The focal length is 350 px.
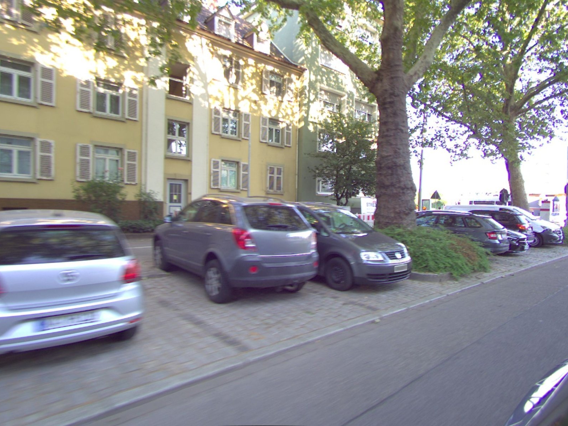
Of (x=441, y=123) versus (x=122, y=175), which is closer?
(x=122, y=175)

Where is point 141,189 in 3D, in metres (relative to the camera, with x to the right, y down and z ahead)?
(-6.90, -1.11, 16.63)

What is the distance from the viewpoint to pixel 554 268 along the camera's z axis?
10.4 m

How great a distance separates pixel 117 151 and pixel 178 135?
316cm

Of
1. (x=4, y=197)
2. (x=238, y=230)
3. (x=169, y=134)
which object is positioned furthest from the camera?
(x=169, y=134)

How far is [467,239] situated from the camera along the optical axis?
10.2 metres

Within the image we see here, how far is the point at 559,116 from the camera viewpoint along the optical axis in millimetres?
22529

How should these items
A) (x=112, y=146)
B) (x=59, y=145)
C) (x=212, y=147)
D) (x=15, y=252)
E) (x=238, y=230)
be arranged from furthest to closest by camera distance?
(x=212, y=147) > (x=112, y=146) > (x=59, y=145) > (x=238, y=230) > (x=15, y=252)

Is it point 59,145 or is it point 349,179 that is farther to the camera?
point 349,179

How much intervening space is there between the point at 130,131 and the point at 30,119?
395 centimetres

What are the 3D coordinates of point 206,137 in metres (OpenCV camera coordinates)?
(-4.23, -3.93, 18.86)

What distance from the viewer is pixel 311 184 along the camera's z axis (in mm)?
24066

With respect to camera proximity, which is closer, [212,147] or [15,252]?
[15,252]

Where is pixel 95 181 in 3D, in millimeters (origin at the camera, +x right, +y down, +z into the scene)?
(-7291, -1178, 13238)

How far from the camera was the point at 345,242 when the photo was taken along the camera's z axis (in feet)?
22.5

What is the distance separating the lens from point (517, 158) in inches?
674

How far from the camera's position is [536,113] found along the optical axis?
2499cm

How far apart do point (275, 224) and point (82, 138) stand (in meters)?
13.1

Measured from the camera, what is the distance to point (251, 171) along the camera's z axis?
21.2 meters

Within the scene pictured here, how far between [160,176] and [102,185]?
423cm

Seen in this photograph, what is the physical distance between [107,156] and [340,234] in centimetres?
1302

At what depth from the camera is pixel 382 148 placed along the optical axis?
10.1m

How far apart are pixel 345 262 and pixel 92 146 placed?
13.3 meters
